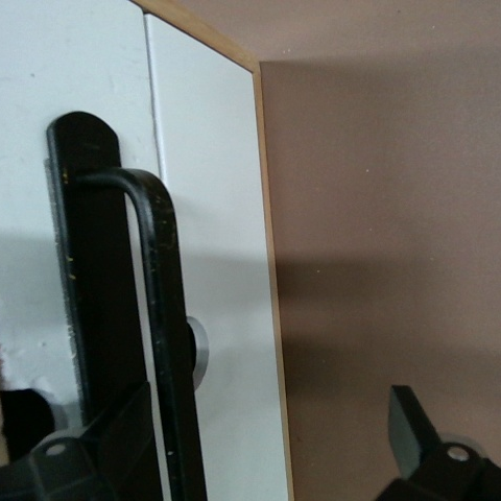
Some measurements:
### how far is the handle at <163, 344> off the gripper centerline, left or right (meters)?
Left: 0.035 meters

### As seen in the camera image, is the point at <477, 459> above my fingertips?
No

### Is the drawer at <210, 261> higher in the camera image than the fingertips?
Yes

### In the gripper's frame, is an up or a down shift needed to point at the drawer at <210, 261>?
Up

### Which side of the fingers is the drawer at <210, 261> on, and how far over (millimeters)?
Left: 37 millimeters

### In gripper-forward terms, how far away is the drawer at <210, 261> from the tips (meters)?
0.061 meters

